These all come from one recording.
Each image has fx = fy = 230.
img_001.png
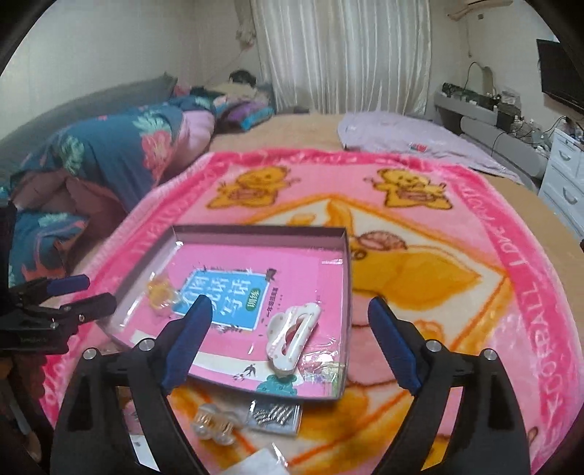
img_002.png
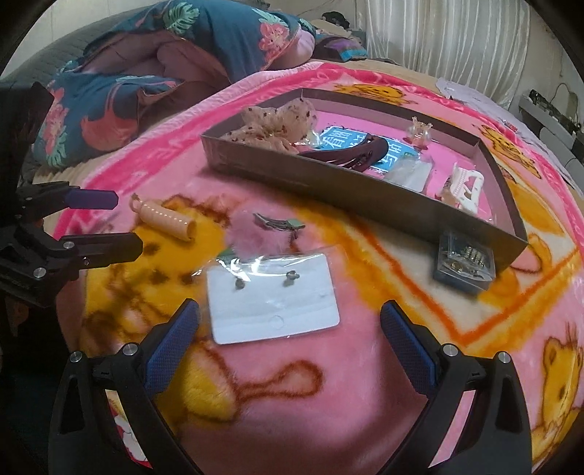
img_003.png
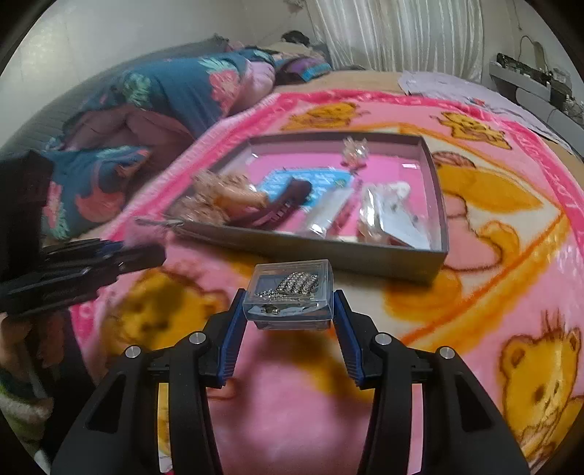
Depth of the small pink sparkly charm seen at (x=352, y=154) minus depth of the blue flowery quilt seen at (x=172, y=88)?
-11.8 cm
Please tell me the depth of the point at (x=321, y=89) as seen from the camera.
83.4 cm
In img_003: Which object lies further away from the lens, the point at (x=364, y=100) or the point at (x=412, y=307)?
The point at (x=364, y=100)
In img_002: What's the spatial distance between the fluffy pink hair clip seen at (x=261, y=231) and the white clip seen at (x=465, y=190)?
17.3 cm
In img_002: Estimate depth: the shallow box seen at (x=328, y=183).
15.6 cm
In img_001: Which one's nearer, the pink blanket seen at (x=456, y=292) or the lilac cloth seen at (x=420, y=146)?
The pink blanket
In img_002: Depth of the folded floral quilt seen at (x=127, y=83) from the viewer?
27.3 cm
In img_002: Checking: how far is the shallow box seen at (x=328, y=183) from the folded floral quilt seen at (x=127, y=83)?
46.1 cm
